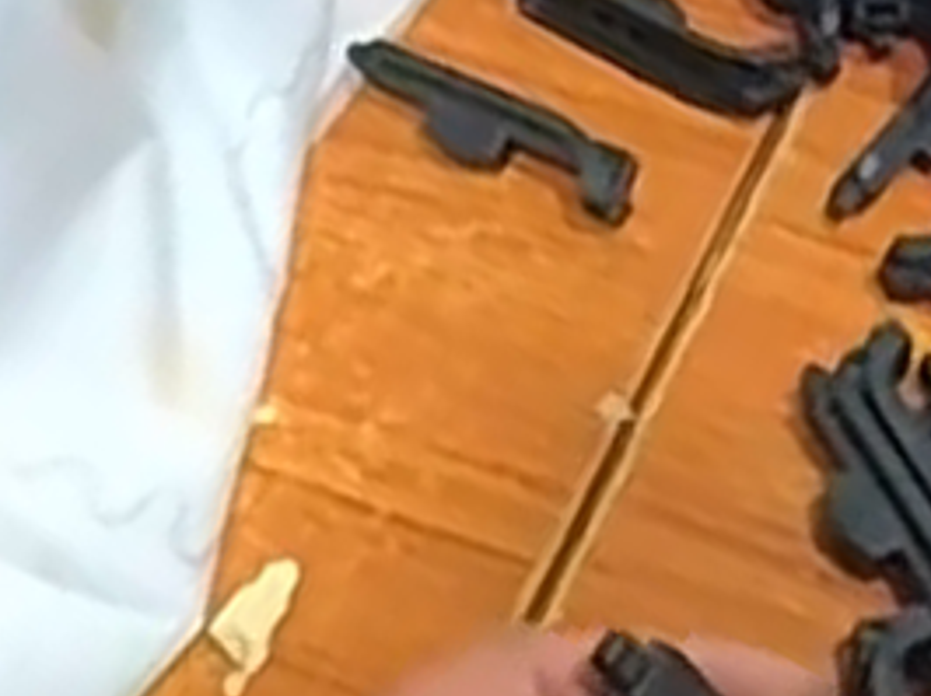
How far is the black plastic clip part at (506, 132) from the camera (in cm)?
53.7
